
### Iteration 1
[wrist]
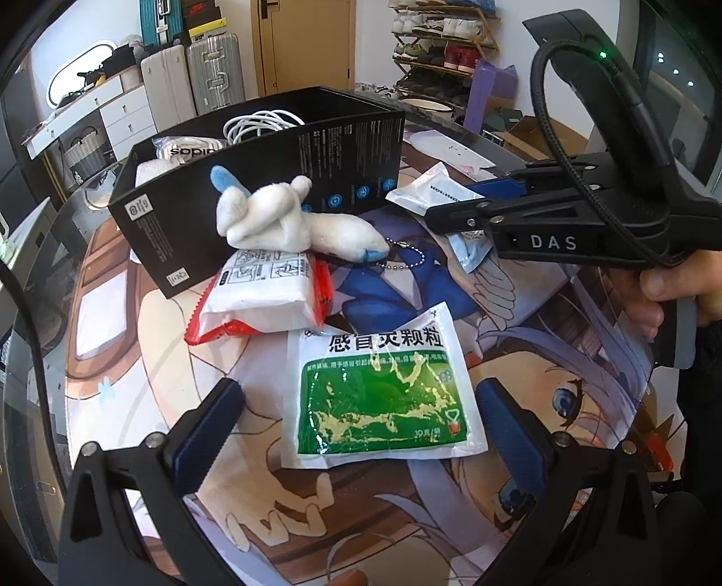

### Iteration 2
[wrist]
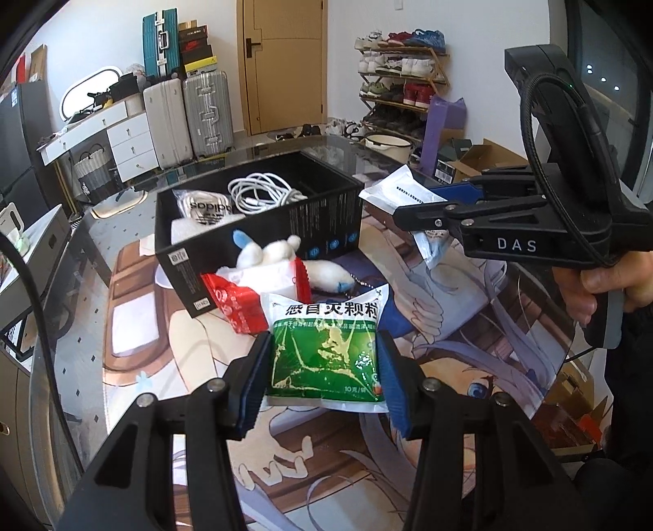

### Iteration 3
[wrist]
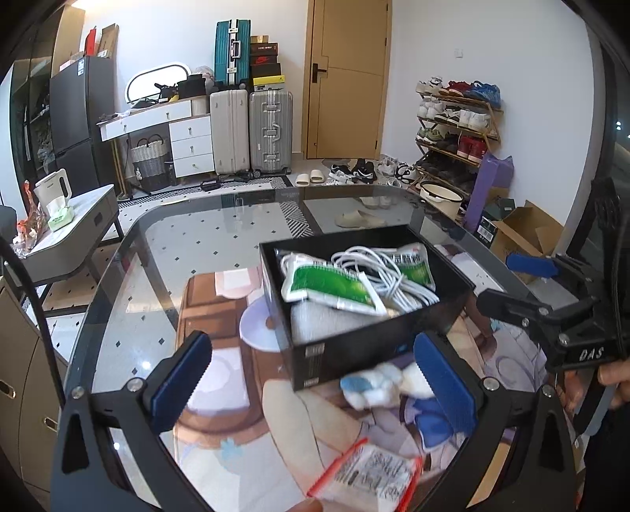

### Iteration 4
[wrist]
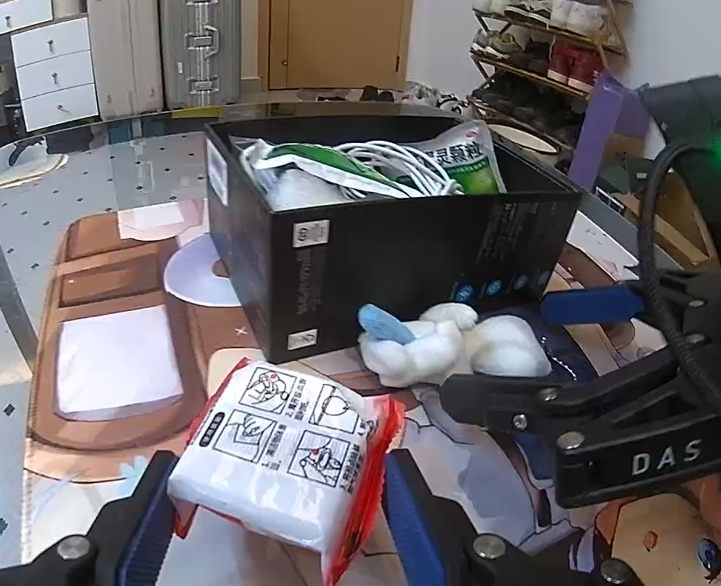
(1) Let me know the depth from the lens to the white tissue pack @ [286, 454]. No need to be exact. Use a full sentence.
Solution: Judging by eye, the white tissue pack @ [286, 454] is 11cm from the camera.
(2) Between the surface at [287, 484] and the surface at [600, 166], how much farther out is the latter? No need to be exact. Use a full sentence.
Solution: Compared with the surface at [287, 484], the surface at [600, 166] is farther from the lens by 125cm.
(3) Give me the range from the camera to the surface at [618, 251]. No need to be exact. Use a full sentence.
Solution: The surface at [618, 251] sits 36cm from the camera.
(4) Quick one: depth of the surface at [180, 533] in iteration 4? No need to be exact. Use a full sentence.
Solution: From the lens, the surface at [180, 533] in iteration 4 is about 10cm away.
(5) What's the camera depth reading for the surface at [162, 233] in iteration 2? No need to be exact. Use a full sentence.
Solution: The distance from the camera to the surface at [162, 233] in iteration 2 is 17cm.
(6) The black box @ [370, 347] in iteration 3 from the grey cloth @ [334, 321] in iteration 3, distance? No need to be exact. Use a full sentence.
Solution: The distance separating the black box @ [370, 347] in iteration 3 and the grey cloth @ [334, 321] in iteration 3 is roughly 4cm.
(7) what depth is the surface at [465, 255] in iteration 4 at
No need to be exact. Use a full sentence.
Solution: Looking through the camera, the surface at [465, 255] in iteration 4 is about 21cm away.
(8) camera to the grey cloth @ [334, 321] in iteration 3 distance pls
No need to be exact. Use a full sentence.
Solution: The distance between the lens and the grey cloth @ [334, 321] in iteration 3 is 17cm.
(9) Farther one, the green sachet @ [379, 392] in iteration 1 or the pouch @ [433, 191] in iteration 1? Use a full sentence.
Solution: For the green sachet @ [379, 392] in iteration 1 versus the pouch @ [433, 191] in iteration 1, the deeper object is the pouch.
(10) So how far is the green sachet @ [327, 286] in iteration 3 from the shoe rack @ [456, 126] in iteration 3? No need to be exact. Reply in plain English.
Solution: Straight-line distance, the green sachet @ [327, 286] in iteration 3 to the shoe rack @ [456, 126] in iteration 3: 168cm.
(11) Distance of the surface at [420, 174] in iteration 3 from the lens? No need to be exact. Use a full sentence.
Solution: Measured from the camera, the surface at [420, 174] in iteration 3 is 172cm away.
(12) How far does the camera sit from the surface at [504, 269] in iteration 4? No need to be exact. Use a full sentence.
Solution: Measured from the camera, the surface at [504, 269] in iteration 4 is 23cm away.
